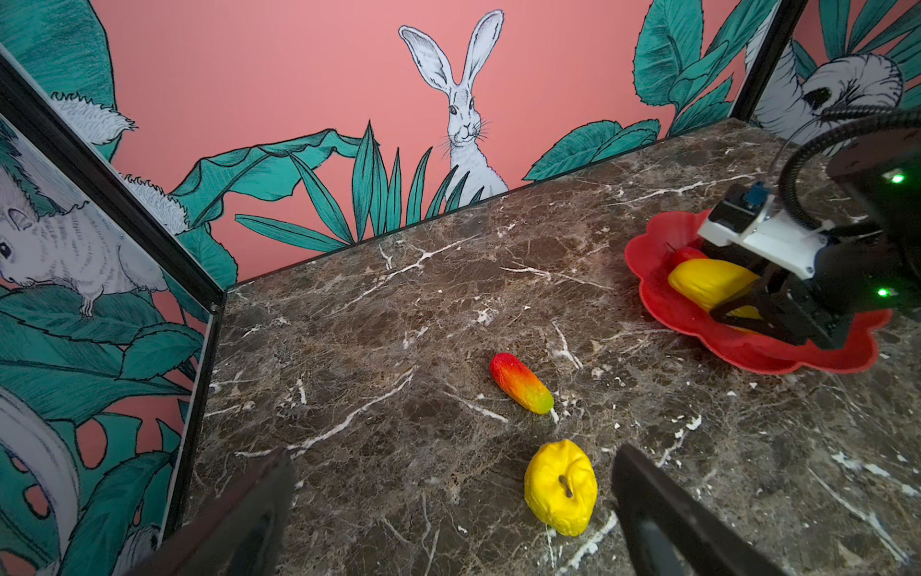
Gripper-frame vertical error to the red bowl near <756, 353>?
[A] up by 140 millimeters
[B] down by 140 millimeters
[B] down by 140 millimeters
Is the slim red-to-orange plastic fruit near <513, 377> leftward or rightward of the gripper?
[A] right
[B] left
[A] right
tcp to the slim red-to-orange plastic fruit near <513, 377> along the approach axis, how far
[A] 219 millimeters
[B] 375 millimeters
[A] 219 millimeters
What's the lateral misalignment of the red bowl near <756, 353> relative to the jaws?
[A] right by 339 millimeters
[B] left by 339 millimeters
[A] right by 339 millimeters
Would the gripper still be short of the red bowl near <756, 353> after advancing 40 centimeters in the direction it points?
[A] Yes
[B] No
[B] No
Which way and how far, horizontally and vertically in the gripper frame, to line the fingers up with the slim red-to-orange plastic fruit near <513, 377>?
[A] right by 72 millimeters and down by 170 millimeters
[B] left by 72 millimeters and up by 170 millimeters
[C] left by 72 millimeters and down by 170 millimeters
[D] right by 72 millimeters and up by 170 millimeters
[A] right by 72 millimeters and down by 170 millimeters
